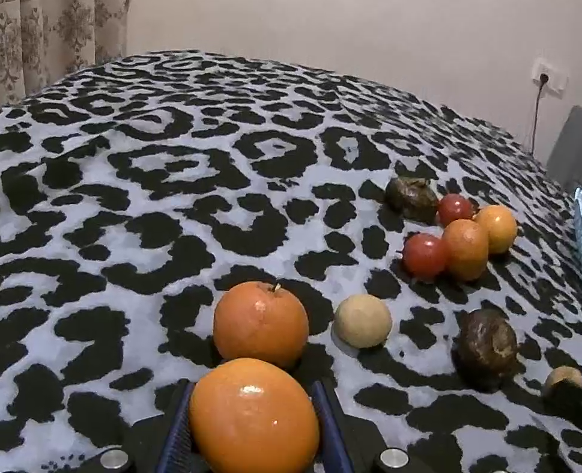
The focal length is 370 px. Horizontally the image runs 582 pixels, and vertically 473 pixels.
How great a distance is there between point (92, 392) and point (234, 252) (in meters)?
0.106

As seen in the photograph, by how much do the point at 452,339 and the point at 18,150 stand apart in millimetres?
325

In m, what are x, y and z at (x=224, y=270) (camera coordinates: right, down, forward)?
(-0.034, 0.017, 0.187)

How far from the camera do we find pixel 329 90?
477 mm

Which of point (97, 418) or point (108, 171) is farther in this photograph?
point (108, 171)

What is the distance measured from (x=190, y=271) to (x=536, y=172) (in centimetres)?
54.0

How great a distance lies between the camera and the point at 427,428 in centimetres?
13.8

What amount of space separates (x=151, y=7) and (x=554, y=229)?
1.270 metres

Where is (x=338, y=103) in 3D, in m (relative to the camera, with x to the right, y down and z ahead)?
(0.060, -0.164, 0.431)

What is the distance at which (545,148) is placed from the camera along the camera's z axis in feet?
4.142

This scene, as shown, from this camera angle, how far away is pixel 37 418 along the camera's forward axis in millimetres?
101

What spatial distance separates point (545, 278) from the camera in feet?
0.857

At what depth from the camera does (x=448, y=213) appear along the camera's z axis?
0.882 ft

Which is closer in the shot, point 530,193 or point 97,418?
point 97,418

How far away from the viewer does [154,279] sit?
0.562 feet

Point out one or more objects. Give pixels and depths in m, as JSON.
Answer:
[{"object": "leopard-print blanket", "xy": [150, 186], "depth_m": 0.230}, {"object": "beige ball-like fruit", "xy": [361, 321], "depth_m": 0.159}]

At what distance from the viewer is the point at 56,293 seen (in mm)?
149

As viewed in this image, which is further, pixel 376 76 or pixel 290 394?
pixel 376 76
